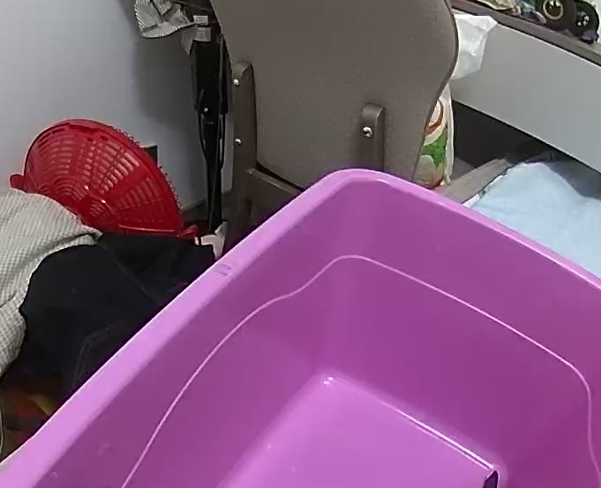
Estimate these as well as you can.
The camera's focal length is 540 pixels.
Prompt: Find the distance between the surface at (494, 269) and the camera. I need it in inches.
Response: 14.6 inches

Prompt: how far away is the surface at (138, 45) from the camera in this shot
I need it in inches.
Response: 46.4 inches

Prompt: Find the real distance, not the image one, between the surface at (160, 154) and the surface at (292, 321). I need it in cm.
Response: 110.9 centimetres

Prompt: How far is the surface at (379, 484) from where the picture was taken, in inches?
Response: 15.1 inches

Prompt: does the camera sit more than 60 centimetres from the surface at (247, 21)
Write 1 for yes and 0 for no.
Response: 1

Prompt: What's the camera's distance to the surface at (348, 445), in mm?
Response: 409 millimetres

